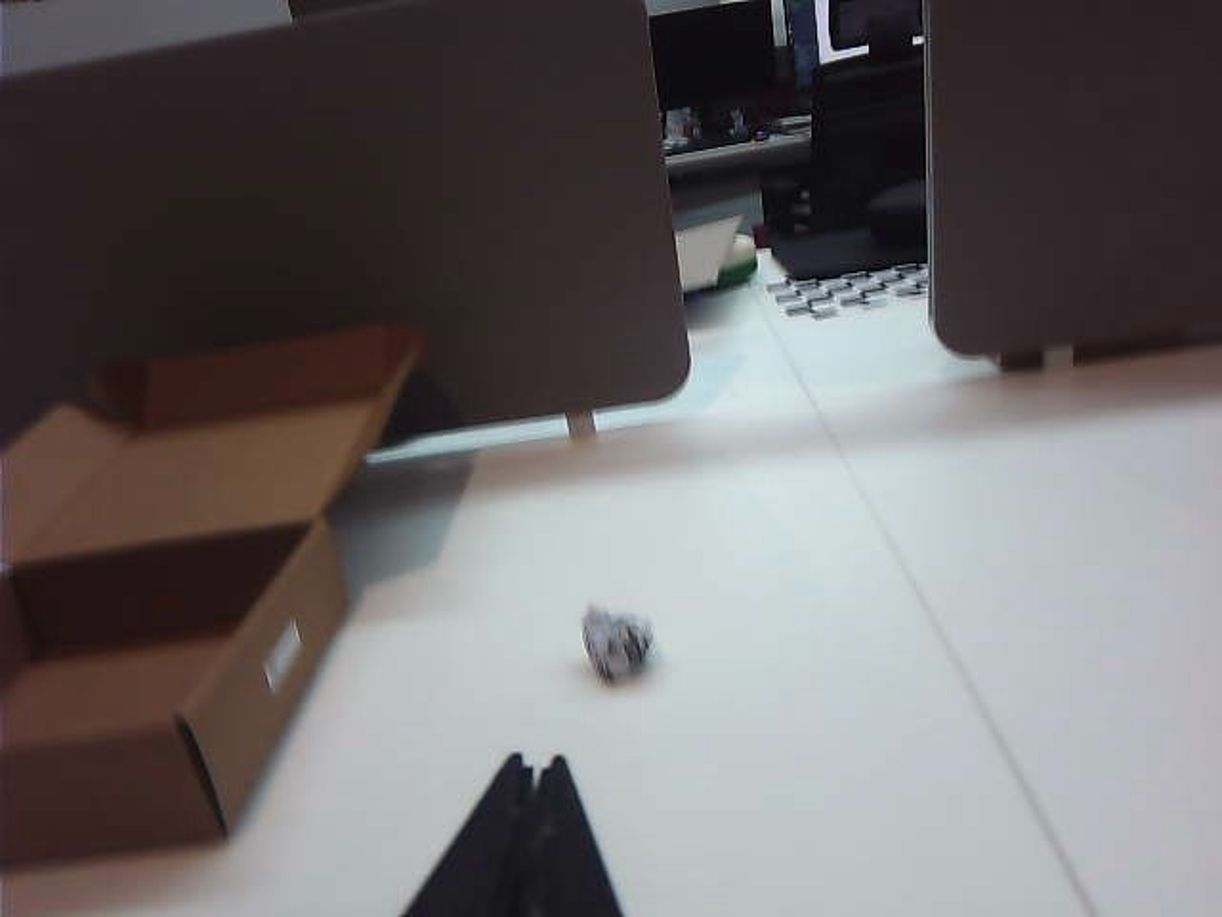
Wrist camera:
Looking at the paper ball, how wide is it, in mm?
36 mm.
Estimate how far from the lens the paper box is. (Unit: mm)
540 mm.
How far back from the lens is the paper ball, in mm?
428 mm.
